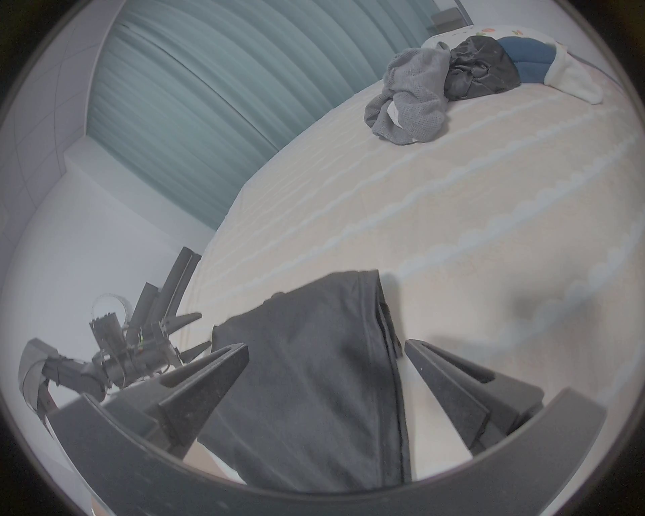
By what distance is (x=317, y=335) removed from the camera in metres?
0.141

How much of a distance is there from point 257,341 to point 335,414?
0.410ft

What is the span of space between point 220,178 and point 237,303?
1879mm

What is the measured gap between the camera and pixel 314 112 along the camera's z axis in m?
1.100

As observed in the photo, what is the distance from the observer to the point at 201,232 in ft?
7.071

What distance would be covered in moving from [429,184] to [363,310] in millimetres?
151

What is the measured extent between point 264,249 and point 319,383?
0.908ft

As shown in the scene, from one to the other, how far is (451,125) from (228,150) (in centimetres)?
180.3

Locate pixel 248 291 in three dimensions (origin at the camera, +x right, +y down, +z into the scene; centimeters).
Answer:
(-13.6, 6.1, 30.3)

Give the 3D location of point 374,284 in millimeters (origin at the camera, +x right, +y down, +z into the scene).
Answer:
(39, 19, 128)

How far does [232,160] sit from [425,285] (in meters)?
1.913

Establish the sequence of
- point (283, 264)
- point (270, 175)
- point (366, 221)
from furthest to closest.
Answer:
point (270, 175)
point (283, 264)
point (366, 221)

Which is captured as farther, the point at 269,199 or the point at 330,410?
the point at 269,199

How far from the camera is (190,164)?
145.5cm

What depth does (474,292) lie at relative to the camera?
96 mm

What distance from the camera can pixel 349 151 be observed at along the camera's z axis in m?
0.331

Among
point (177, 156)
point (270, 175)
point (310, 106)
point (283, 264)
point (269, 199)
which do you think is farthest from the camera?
point (177, 156)

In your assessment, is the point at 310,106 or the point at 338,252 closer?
the point at 338,252

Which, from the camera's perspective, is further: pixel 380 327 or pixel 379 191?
pixel 379 191

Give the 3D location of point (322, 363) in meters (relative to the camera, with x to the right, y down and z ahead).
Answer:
(0.000, 0.084, 0.127)

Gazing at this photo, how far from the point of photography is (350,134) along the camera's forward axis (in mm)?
386

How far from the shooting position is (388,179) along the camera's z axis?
20.9 cm

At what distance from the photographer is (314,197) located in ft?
1.039
